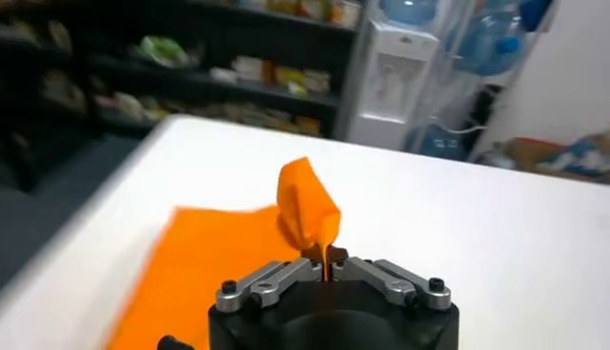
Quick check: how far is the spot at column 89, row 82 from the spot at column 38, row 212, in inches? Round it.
28
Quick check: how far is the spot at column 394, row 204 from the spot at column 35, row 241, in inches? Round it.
58
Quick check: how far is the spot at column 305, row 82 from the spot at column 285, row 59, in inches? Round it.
8
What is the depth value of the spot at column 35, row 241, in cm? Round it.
127
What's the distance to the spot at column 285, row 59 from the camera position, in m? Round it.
1.83
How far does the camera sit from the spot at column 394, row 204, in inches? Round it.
20
